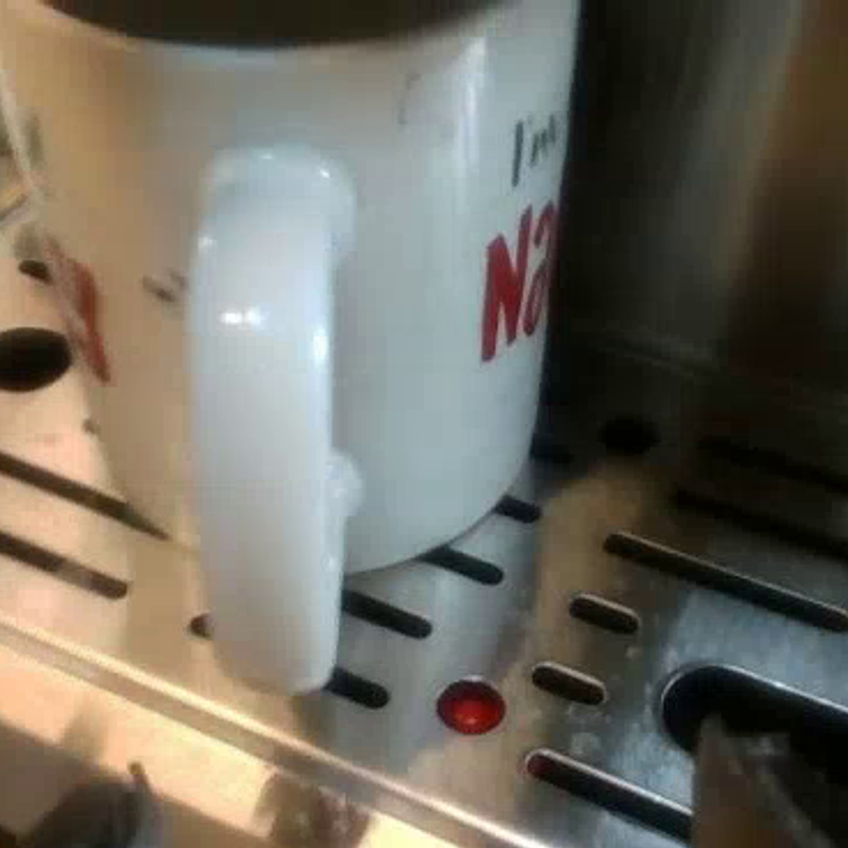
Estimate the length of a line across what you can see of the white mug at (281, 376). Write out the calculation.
True size ≈ 7.4 cm
Opposite edges: (281, 49), (281, 687)
Size in pixels = 687 − 49 = 638 px
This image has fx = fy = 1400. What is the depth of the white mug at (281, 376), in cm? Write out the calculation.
Distance from the camera = focal length × true size ÷ size in pixels = 1400 × 7.4 ÷ 638 = 16.2 cm
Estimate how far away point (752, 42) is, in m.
0.217
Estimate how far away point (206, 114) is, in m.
0.165
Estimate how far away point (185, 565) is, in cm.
22.8
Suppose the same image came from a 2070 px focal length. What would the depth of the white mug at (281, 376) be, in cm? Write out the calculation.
Distance from the camera = focal length × true size ÷ size in pixels = 2070 × 7.4 ÷ 638 = 24.0 cm
